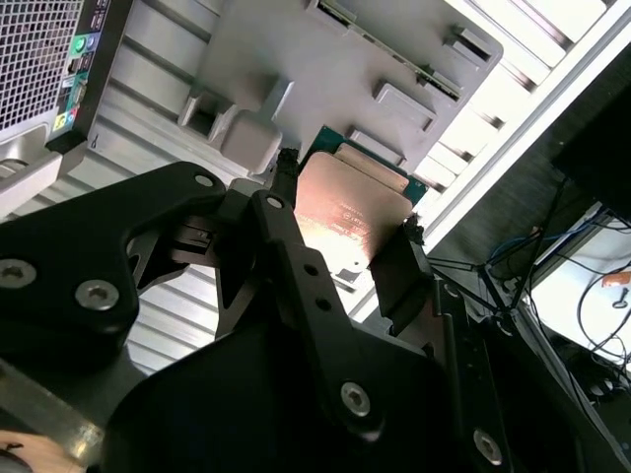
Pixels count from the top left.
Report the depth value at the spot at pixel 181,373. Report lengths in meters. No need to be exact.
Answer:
Approximately 0.06 m
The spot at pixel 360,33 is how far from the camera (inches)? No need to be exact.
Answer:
Approximately 12 in
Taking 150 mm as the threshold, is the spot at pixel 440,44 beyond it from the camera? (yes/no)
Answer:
Yes
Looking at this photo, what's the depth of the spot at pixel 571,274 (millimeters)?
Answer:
Approximately 1311 mm
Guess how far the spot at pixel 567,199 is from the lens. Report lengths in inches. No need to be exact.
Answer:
Approximately 51 in
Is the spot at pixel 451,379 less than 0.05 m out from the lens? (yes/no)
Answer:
No
